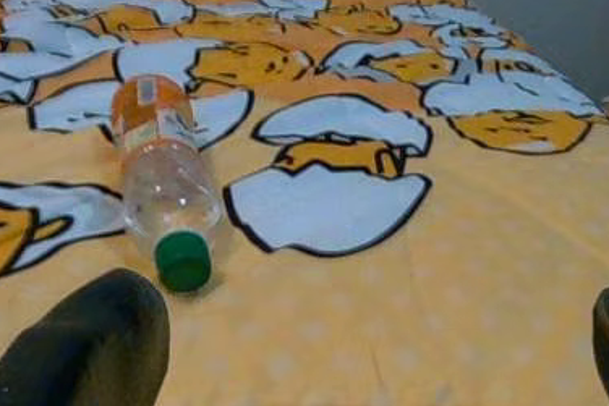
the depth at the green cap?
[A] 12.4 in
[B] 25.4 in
A
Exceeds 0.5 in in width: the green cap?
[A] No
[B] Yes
B
